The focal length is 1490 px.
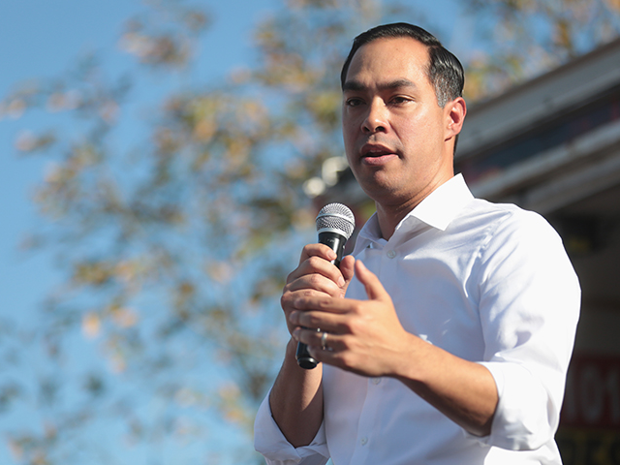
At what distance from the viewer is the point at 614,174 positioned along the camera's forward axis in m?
6.84

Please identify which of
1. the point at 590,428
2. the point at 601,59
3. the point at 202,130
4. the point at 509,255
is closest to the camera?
the point at 509,255

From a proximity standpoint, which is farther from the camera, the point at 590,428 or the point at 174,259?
the point at 174,259

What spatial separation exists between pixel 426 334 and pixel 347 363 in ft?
2.55

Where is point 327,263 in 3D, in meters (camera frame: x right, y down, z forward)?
(0.03, 0.06, 2.72)

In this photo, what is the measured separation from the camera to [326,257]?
2.80m

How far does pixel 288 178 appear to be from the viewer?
19.0 m

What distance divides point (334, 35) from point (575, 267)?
32.6 feet

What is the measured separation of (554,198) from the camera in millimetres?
7419

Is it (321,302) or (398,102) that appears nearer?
(321,302)

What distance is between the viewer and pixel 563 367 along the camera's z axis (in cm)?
257

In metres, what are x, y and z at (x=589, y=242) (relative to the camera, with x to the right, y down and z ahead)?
(1.69, 0.06, 9.07)

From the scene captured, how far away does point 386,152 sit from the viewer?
10.6 feet

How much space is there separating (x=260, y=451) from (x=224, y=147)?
15451mm

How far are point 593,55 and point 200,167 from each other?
12369 mm

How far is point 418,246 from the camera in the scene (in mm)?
3271

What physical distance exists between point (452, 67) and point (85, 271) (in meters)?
14.8

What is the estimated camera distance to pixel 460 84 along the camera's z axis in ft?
11.6

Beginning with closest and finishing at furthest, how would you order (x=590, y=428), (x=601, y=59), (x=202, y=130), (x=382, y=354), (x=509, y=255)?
(x=382, y=354) < (x=509, y=255) < (x=601, y=59) < (x=590, y=428) < (x=202, y=130)

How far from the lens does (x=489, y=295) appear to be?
2.75 meters

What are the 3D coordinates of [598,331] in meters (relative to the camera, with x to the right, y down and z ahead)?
(2.23, 0.77, 11.59)

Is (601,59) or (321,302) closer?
(321,302)

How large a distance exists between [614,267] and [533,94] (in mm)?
3667
